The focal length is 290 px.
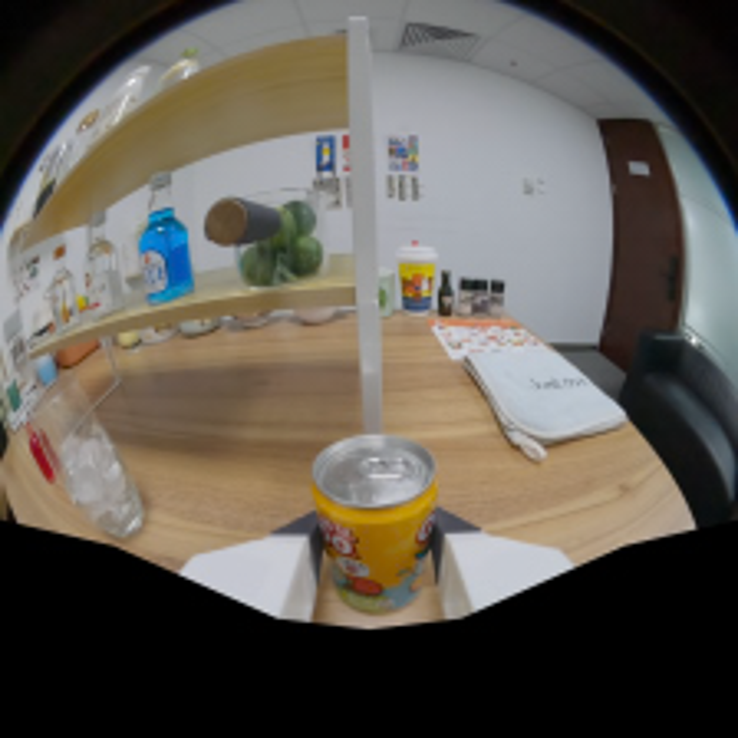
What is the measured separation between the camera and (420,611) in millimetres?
125

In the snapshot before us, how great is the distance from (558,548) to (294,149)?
218.1 centimetres

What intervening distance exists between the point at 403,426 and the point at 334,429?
0.230ft

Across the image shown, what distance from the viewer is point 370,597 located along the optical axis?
106mm

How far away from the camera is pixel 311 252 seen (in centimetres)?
15.0

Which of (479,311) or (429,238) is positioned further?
(429,238)

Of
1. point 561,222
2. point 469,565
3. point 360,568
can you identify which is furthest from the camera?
point 561,222

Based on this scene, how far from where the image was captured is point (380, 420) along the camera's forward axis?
180 mm

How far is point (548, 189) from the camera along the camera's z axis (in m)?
1.565

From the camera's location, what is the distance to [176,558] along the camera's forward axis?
142mm

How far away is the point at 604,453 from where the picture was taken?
0.217 m

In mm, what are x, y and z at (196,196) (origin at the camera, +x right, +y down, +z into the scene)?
(-1275, -1291, 1522)

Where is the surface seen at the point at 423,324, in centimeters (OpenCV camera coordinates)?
(10.8, -9.3, 56.1)

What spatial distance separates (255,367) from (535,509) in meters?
0.405

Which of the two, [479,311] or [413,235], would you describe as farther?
[413,235]

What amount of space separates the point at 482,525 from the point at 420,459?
0.125 m

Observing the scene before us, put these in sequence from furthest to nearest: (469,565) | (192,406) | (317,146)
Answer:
(317,146), (192,406), (469,565)

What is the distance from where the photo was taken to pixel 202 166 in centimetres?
141.3

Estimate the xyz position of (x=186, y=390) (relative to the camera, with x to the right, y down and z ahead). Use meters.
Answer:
(-0.268, 0.028, 0.361)

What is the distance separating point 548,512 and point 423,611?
0.412ft

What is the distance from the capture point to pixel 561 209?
1633 mm

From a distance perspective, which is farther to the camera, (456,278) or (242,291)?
(456,278)

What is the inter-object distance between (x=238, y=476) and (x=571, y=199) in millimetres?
2710
